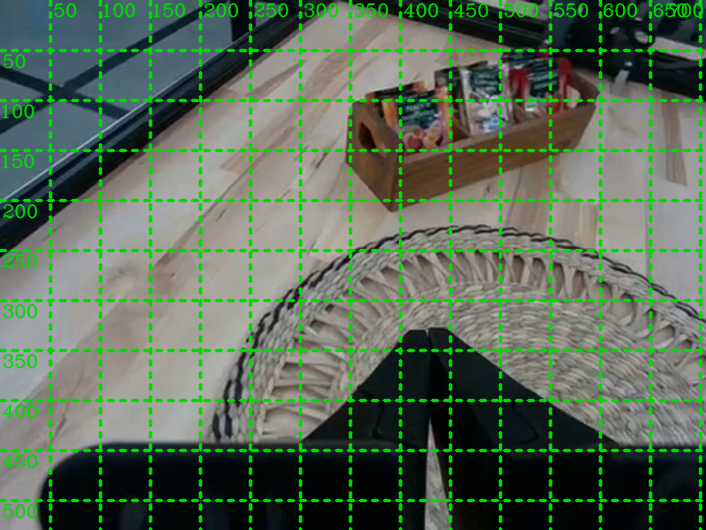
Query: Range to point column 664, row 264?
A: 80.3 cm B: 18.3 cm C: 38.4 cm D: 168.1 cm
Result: C
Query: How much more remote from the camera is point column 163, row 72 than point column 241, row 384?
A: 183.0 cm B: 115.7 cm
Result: A
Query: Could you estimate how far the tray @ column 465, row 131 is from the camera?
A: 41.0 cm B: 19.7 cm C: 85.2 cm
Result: A
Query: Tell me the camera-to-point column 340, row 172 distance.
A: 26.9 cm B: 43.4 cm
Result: B
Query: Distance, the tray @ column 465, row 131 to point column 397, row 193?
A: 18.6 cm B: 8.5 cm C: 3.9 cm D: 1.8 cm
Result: B
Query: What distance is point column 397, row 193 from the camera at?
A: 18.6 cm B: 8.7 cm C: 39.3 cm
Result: C
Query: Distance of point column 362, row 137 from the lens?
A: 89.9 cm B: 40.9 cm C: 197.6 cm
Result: B
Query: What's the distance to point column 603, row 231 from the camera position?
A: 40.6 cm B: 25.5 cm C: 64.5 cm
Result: A
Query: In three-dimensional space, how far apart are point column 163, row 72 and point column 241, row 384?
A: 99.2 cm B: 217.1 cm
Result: B
